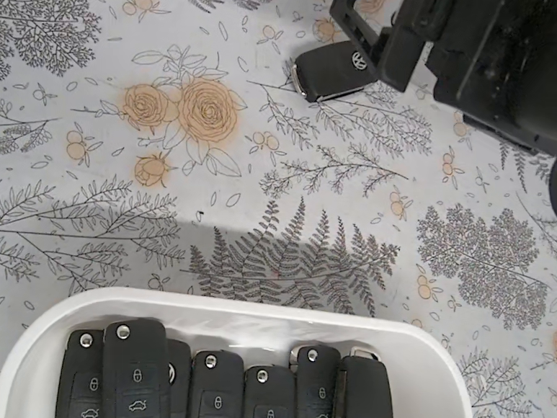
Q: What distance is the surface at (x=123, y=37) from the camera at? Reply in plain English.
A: Close to 12.1 in.
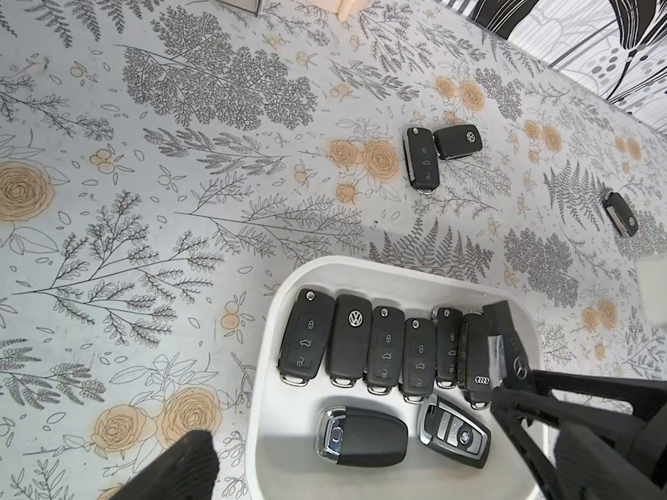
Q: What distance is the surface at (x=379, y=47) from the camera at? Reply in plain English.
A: Close to 15.7 in.
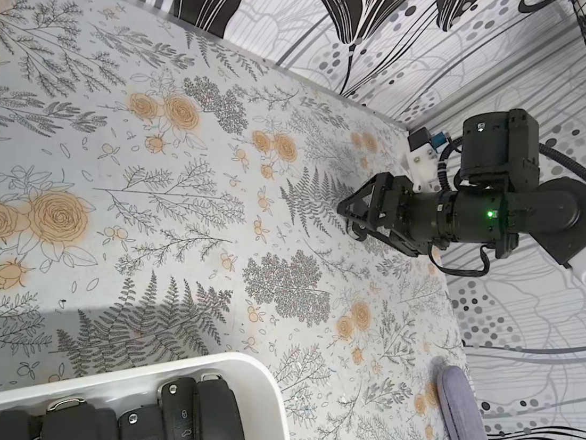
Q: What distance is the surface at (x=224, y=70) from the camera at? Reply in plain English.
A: Close to 18.9 in.
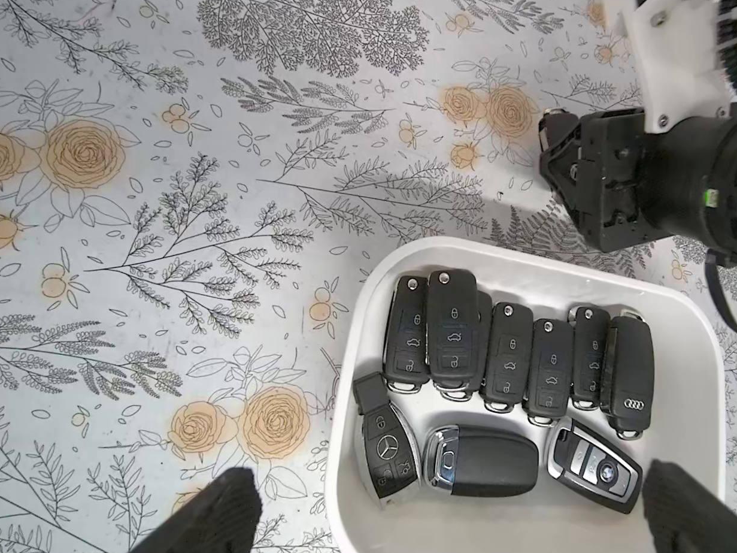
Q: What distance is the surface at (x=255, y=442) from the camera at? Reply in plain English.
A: Close to 10.3 in.
